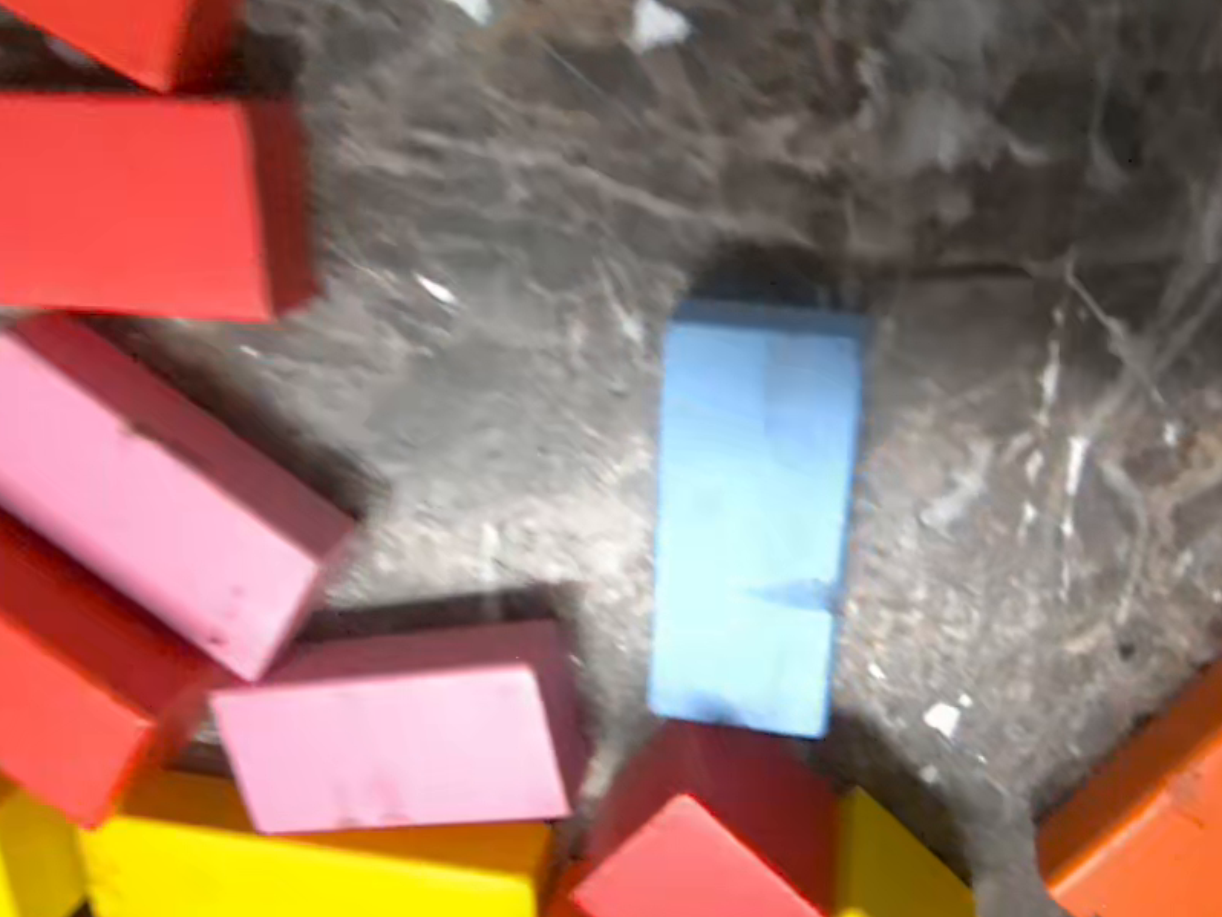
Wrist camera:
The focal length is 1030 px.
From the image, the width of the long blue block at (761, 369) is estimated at 0.03 metres.
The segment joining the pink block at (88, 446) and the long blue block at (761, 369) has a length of 0.11 metres.
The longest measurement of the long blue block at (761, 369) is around 0.06 metres.
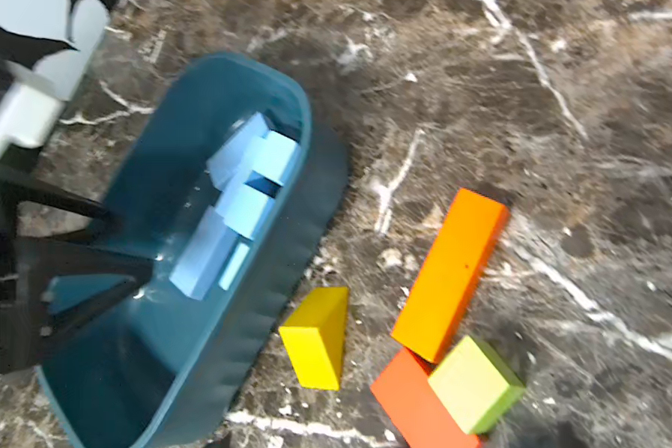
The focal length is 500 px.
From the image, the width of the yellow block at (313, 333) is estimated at 0.04 metres.
